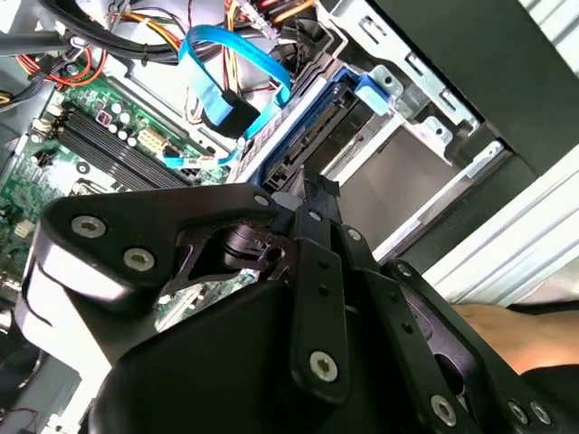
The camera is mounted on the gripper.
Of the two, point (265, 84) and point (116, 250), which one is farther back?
Point (265, 84)

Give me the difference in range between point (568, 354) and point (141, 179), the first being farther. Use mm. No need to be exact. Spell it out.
Eighty-seven millimetres

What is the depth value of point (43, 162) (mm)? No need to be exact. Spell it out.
Three hundred seventeen millimetres

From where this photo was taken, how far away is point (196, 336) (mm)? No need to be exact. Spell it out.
Sixty-five millimetres

